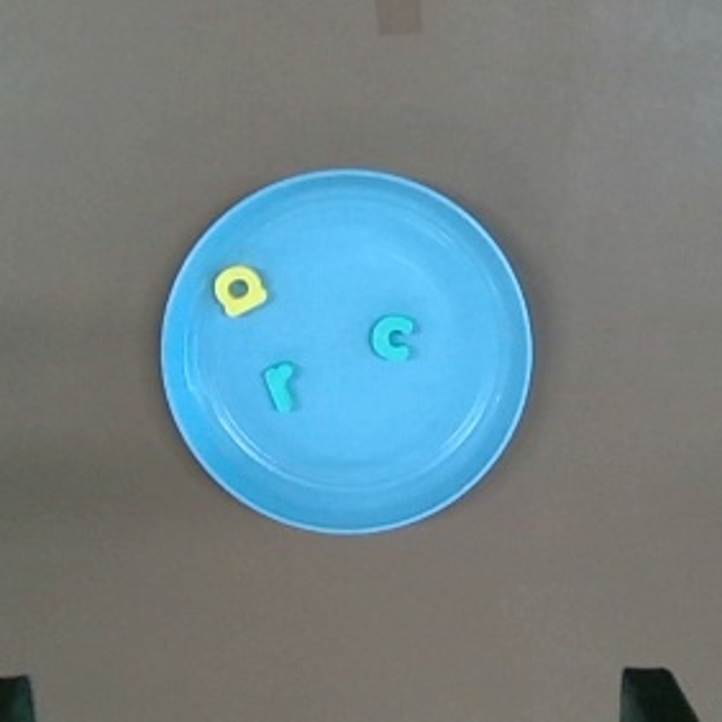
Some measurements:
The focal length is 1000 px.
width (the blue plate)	196 mm
